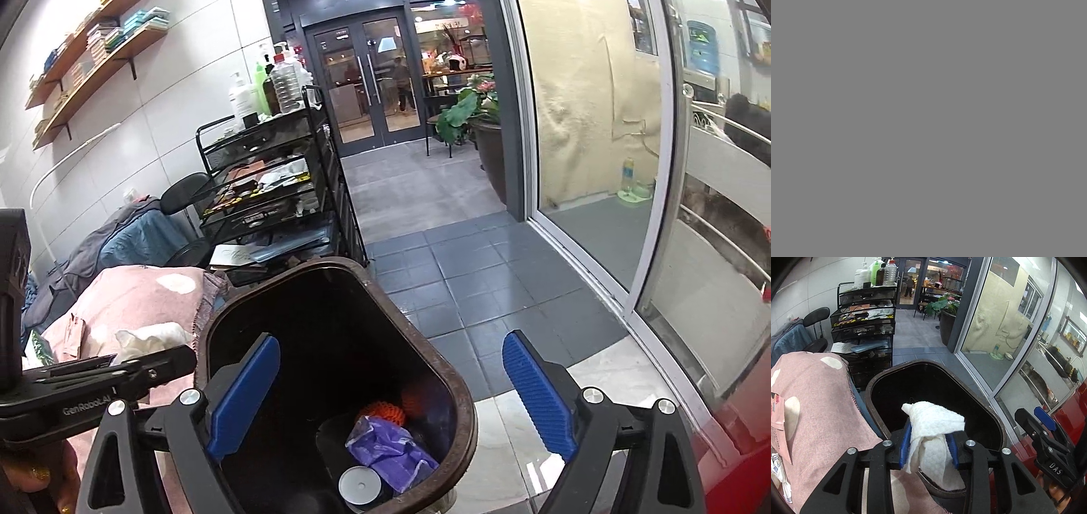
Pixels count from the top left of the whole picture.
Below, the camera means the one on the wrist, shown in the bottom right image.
Roughly how far is the dark brown trash bin near (992,413) from the crumpled white paper towel near (933,430) in the actual scene?
1: 13.5 centimeters
2: 20.8 centimeters
Answer: 2
I'm wondering how far point (978,421) is from point (924,363).
1: 20.2 centimeters
2: 14.2 centimeters
Answer: 1
How much more distant from the viewpoint is point (993,367) than the dark brown trash bin near (992,413)?
1: 129.5 centimeters
2: 35.2 centimeters
3: 67.5 centimeters
Answer: 1
Is the separation between the crumpled white paper towel near (933,430) and the camera under 3.8 centimeters?
1: No
2: Yes
Answer: 1
how far away is point (993,367) from point (866,398)
1: 172.1 centimeters
2: 679.2 centimeters
3: 341.9 centimeters
Answer: 1
Depth of point (978,421) from the viewer?
1: 98.7 centimeters
2: 27.7 centimeters
3: 42.3 centimeters
4: 64.6 centimeters
Answer: 2
